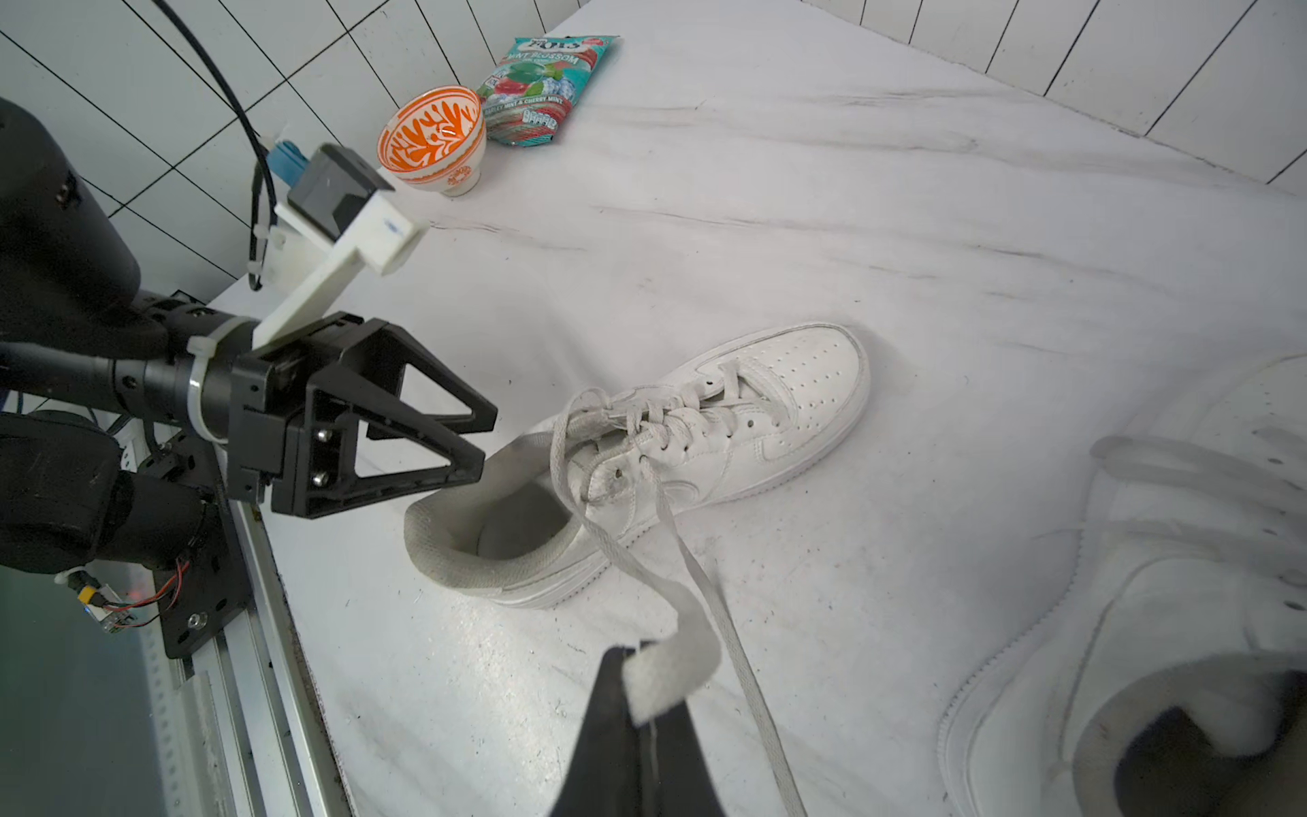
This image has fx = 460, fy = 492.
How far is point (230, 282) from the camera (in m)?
0.569
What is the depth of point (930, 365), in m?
0.308
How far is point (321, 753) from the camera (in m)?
0.312
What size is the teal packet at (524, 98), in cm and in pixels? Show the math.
Real size ≈ 14.3 cm
Opposite edges: (497, 140), (565, 37)
Apparent size = √((565 - 497)² + (140 - 37)²) = 123 px
